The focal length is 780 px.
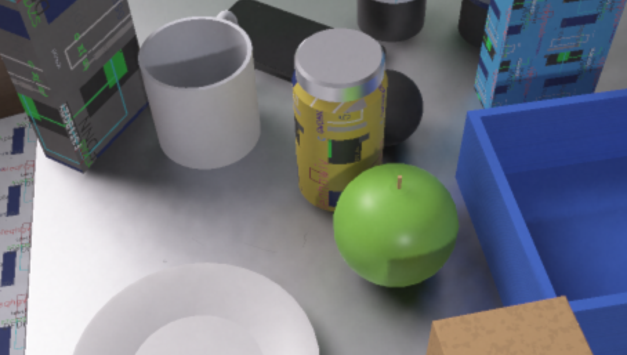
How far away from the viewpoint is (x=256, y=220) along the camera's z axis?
1.837ft

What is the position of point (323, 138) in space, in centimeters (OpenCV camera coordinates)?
(0.7, -2.5, 50.2)

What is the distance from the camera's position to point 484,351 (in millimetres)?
381

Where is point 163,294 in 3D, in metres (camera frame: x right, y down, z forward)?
(-0.099, 0.077, 0.506)

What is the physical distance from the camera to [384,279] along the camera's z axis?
485mm

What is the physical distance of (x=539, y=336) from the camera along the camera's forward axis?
0.386 m

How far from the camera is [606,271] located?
0.520 m

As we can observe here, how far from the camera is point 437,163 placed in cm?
59.2

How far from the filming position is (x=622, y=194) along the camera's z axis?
0.564 metres

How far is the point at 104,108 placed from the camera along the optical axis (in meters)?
0.589

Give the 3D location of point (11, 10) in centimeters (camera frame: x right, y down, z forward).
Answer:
(-18.5, -10.2, 48.5)

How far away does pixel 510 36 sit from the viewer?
1.838ft
